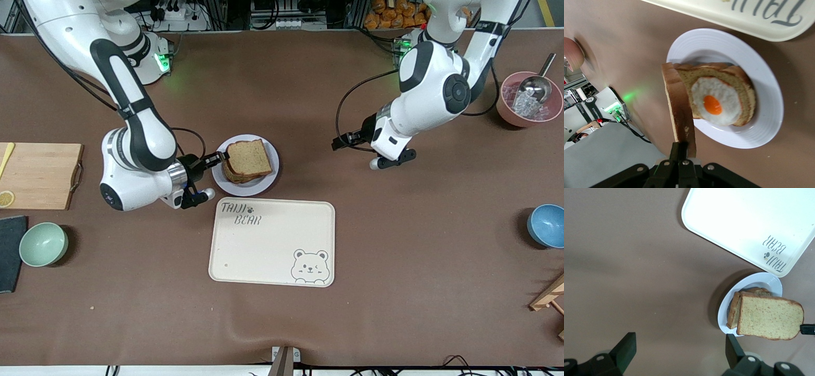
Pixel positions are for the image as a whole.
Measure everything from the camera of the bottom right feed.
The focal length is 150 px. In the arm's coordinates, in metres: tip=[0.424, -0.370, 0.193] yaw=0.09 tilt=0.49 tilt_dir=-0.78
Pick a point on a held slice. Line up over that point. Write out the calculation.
Held slice: at (770, 317)
Spot straight below the gripper: (655, 274)
Error right in the image: about 0.264 m
Error up in the image: about -0.125 m
Image right, in the arm's axes = (cos(yaw), sin(yaw)) = (cos(0.09), sin(0.09)) = (0.996, 0.090)
Image up, in the arm's axes = (-sin(yaw), cos(yaw)) = (-0.090, 0.996)
Move = error right * image right + error up * image up = 0.264 * (0.996, 0.090) + (-0.125) * (-0.090, 0.996) = (0.274, -0.101) m
Goal = tip + move = (0.424, -0.370) + (0.274, -0.101) = (0.698, -0.471) m
Length of the move = sqrt(0.274^2 + (-0.101)^2) = 0.292 m
Already lined up (within 0.02 m)? 0.292 >= 0.02, so no
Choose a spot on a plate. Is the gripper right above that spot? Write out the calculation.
Plate: at (764, 280)
Spot straight below the gripper: (655, 274)
Error right in the image: about 0.286 m
Error up in the image: about -0.052 m
Image right, in the arm's axes = (cos(yaw), sin(yaw)) = (cos(0.09), sin(0.09)) = (0.996, 0.090)
Image up, in the arm's axes = (-sin(yaw), cos(yaw)) = (-0.090, 0.996)
Move = error right * image right + error up * image up = 0.286 * (0.996, 0.090) + (-0.052) * (-0.090, 0.996) = (0.290, -0.026) m
Goal = tip + move = (0.424, -0.370) + (0.290, -0.026) = (0.714, -0.396) m
Length of the move = sqrt(0.290^2 + (-0.026)^2) = 0.291 m
Lined up (within 0.02 m)? 0.291 >= 0.02, so no
